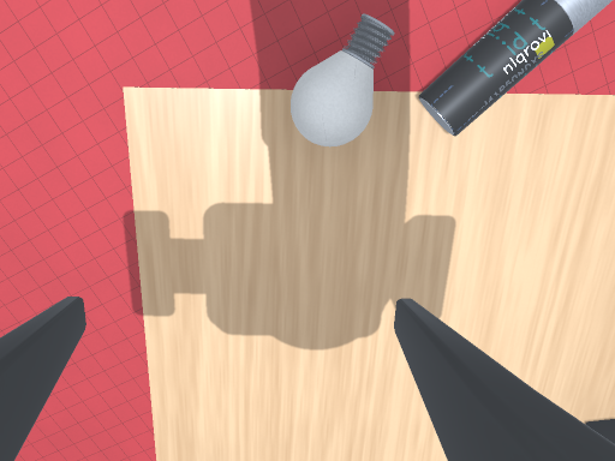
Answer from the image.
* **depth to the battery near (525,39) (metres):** 0.156
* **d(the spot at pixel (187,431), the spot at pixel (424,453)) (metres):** 0.110
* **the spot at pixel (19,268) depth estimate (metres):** 0.192
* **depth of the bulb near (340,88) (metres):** 0.151
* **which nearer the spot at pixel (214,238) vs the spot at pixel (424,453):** spot at pixel (214,238)
